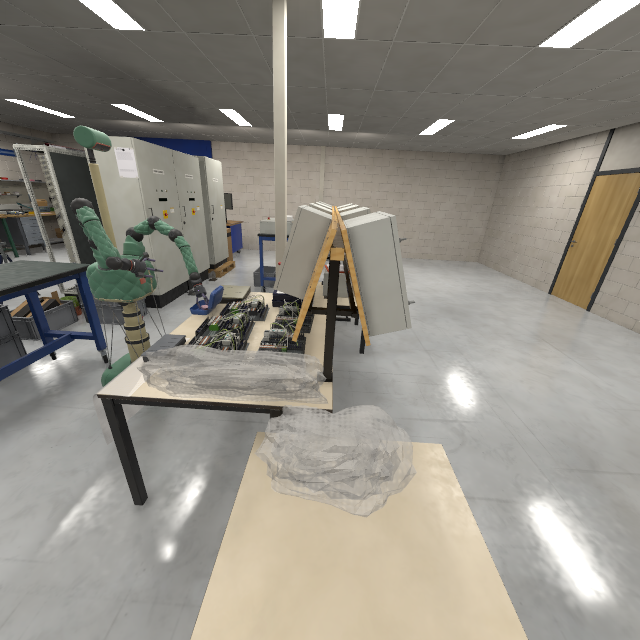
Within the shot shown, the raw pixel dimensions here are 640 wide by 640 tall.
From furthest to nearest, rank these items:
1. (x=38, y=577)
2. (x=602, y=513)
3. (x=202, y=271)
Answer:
(x=202, y=271), (x=602, y=513), (x=38, y=577)

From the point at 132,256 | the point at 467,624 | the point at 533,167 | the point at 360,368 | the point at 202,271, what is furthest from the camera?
the point at 533,167

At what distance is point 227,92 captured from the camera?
388.8 cm

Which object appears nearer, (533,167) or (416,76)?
(416,76)

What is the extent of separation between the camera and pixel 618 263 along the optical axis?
14.490 ft

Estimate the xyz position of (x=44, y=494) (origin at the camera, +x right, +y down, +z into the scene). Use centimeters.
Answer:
(-151.5, 96.0, 156.6)

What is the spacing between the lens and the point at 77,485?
1622 millimetres

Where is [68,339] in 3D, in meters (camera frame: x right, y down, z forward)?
(-2.321, 0.180, 2.628)

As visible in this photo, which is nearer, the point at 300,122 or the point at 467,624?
the point at 467,624

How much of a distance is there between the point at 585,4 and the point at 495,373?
111.52 inches

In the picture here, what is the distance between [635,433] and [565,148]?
19.302 ft

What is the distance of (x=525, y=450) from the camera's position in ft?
6.60

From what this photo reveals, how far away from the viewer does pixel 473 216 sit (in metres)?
8.12

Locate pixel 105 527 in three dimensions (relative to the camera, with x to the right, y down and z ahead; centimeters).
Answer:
(-107.7, 104.1, 142.9)

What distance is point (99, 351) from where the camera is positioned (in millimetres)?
2700

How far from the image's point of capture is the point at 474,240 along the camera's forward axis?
8.38 m

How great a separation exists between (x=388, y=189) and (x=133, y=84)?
6064 mm

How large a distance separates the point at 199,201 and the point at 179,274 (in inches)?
57.40

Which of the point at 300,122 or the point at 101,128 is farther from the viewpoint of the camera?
the point at 101,128

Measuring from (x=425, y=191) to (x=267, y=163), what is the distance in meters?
4.43

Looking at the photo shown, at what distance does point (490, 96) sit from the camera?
11.641ft

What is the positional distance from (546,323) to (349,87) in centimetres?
426.8

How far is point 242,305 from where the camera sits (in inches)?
80.42
